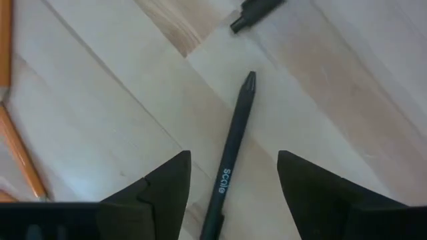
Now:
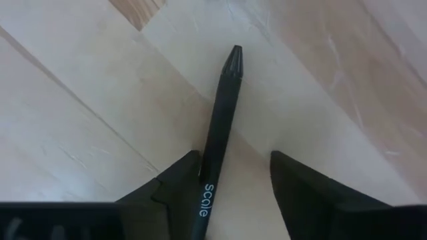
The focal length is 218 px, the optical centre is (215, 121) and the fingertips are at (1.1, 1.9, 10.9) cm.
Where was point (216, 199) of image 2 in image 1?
[232, 180]
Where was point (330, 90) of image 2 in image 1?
[321, 106]
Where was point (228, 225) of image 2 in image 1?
[241, 203]
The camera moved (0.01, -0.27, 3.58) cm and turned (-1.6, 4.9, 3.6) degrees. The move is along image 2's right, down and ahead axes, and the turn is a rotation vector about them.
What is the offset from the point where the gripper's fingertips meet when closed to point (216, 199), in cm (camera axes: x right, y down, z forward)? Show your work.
Same point in image 1: (232, 180)
Lens distortion: small
With the camera's turn undone = (232, 180) rotated by (1.6, -4.9, -3.6) degrees = (217, 173)
Shift in y = 173 - 199 = -26 px
Pixels from centre = 173 - 121 = 52 px
Depth = (focal length * move down - pixels from centre * move ahead) / shift = (218 * (-0.27) - 52 * 3.58) / (-26) = (-58.86 - 186.16) / (-26) = -245.02 / (-26) = 9.4 cm
Right of the camera = (x - centre x) * depth / focal length = (216 - 215) * 9.4 / 218 = 0.0 cm
Down from the camera = (y - centre y) * depth / focal length = (199 - 121) * 9.4 / 218 = 3.4 cm
From the fingertips = (right, down, depth) - fingertips = (0.0, 3.4, 9.4) - (1.1, 1.9, 10.9) = (-1.1, 1.5, -1.5) cm
Between the fingers? yes
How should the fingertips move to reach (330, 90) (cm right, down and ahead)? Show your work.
Same point in image 1: (321, 106)
Lens distortion: small
With the camera's turn undone = (321, 106) rotated by (1.6, -4.9, -3.6) degrees = (298, 95)
Shift in x = 298 - 330 = -32 px
Pixels from centre = 298 - 215 = 83 px
Depth = (focal length * move right - pixels from centre * move ahead) / shift = (218 * 0.01 - 83 * 3.58) / (-32) = (2.18 - 297.14) / (-32) = -294.96 / (-32) = 9.2 cm
Right of the camera = (x - centre x) * depth / focal length = (330 - 215) * 9.2 / 218 = 4.9 cm
Down from the camera = (y - centre y) * depth / focal length = (90 - 121) * 9.2 / 218 = -1.3 cm
From the fingertips = (right, down, depth) - fingertips = (4.9, -1.3, 9.2) - (1.1, 1.9, 10.9) = (3.8, -3.2, -1.7) cm
Between the fingers? no
